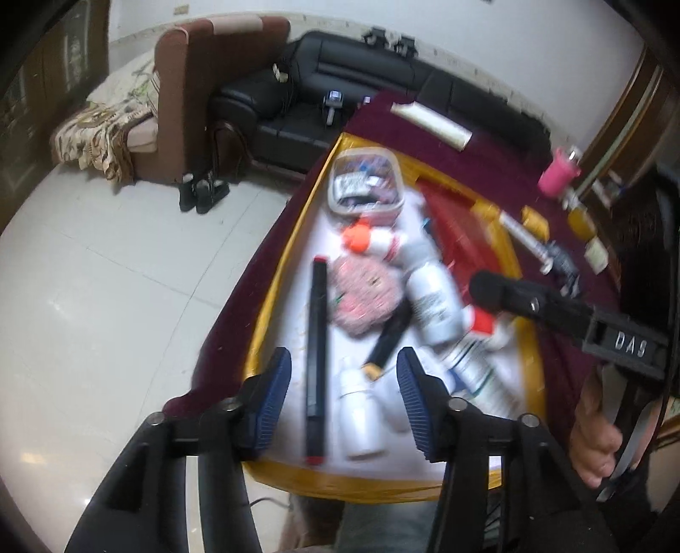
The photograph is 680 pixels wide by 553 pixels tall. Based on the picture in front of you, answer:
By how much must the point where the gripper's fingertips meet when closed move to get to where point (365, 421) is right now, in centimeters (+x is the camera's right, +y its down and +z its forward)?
(1.4, 4.1, 0.2)

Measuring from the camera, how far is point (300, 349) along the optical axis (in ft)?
0.522

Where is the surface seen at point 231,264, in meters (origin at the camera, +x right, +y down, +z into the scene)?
(-0.455, -0.093, 1.014)

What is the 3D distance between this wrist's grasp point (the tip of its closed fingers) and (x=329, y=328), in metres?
0.042

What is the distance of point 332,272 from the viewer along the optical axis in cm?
18.8

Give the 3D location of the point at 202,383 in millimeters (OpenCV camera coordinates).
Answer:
(-87, 60, 139)

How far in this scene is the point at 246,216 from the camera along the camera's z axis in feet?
3.775

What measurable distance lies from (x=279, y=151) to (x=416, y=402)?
1.201 m

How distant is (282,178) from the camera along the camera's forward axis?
133.9 cm

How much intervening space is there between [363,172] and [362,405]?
0.197 m

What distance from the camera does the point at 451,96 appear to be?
1100mm

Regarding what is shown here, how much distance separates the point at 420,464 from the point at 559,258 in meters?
0.399

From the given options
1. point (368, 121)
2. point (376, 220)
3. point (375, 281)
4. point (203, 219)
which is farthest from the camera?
point (203, 219)

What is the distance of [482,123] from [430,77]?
42.2 cm

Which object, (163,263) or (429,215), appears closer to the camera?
(429,215)

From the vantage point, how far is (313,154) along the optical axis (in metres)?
1.030

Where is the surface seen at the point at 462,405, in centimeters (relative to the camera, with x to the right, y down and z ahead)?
(4.1, 4.0, 7.4)

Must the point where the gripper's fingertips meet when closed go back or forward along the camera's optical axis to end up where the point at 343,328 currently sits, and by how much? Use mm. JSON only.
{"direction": "forward", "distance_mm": 44}

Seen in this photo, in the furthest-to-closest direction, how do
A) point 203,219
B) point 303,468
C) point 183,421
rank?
point 203,219 > point 303,468 > point 183,421

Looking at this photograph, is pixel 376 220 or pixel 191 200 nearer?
pixel 376 220

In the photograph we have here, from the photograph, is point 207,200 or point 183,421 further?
point 207,200

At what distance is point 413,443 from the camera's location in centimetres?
14.4

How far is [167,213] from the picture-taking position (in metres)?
1.050

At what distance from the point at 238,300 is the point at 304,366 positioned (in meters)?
0.066

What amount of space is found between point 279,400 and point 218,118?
1.319 m

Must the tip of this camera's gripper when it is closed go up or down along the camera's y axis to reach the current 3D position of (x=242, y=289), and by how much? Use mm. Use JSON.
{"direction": "up", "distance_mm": 33}

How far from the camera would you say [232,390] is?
0.449 ft
